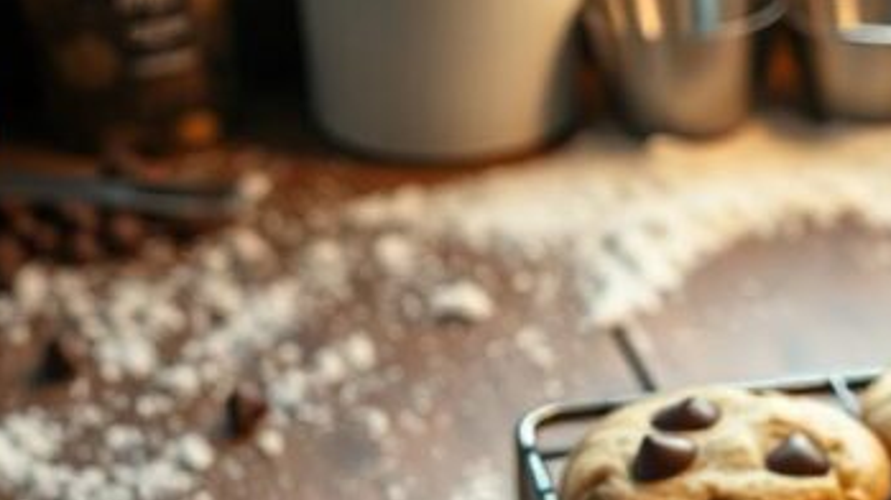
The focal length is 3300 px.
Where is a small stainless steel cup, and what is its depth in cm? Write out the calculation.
Pixel: (680, 47)
Opposite edges: (580, 14), (762, 70)
Apparent span = sqrt((762 - 580)^2 + (70 - 14)^2) = 190 px
Real span: about 5.6 cm
Depth = focal length * real span / apparent span = 3300 * 5.6 / 190 = 97.3 cm
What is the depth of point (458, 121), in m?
0.967
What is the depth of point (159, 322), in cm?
89.8
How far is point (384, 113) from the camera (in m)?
0.964
